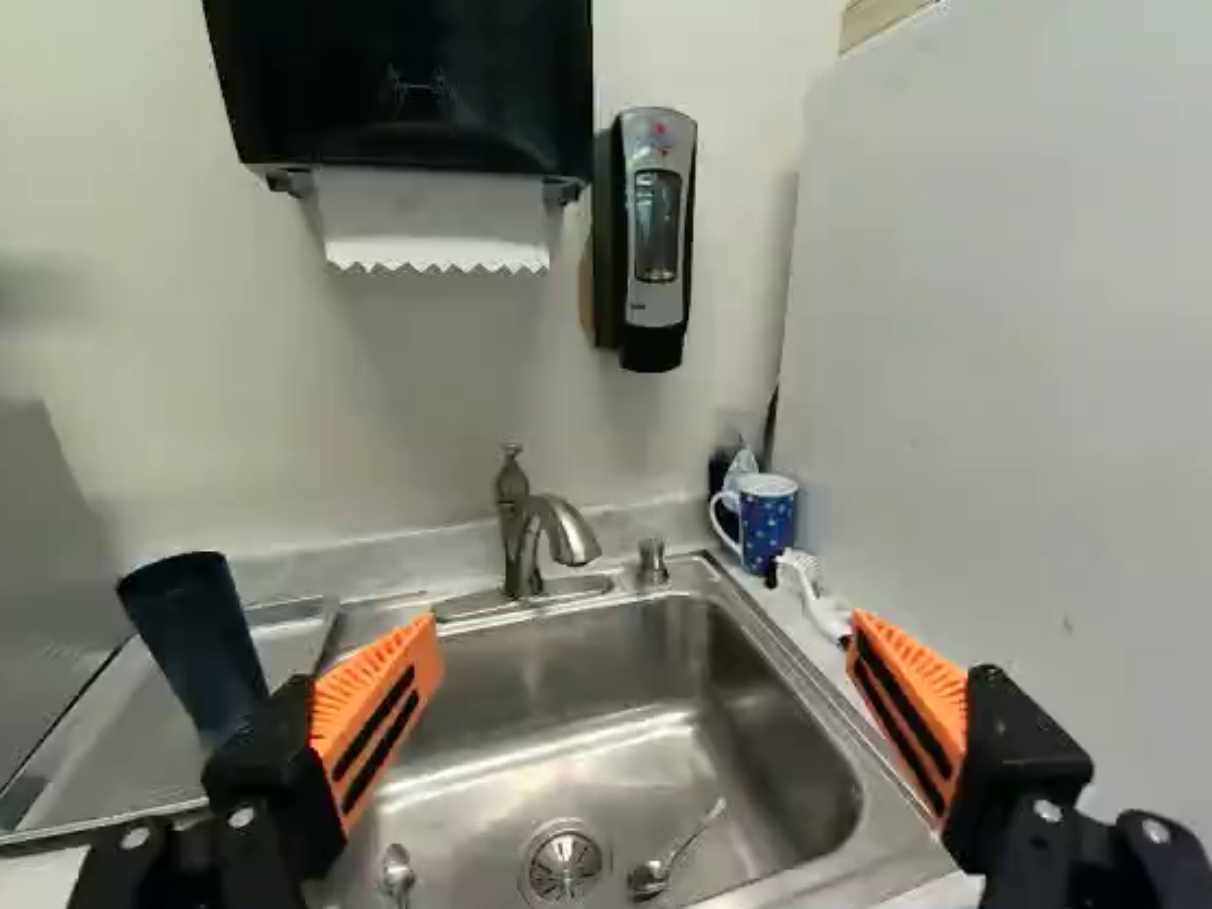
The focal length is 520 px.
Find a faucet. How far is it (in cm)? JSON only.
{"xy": [528, 513], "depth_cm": 61.9}
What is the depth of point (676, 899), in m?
0.588
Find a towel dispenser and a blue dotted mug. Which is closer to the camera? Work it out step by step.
Towel dispenser: at (437, 66), depth ≈ 41.4 cm
Blue dotted mug: at (766, 498), depth ≈ 75.0 cm
Compare the depths: 41.4 < 75.0
Answer: towel dispenser
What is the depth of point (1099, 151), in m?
0.366
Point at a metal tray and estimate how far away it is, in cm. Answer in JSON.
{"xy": [123, 757], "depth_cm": 49.5}
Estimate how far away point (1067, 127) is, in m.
0.383
